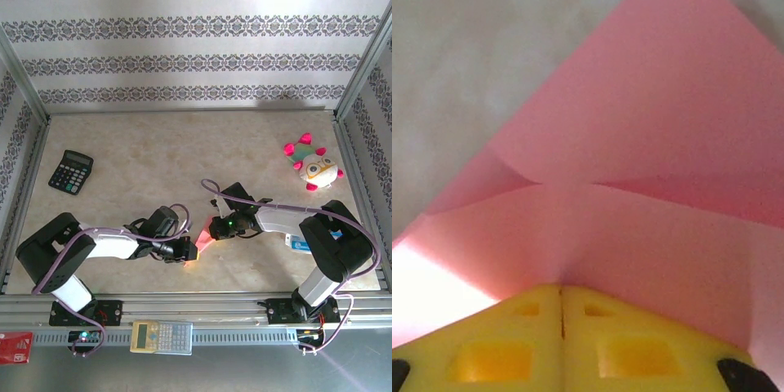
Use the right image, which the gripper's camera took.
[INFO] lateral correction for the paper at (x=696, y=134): Right by 2 centimeters.
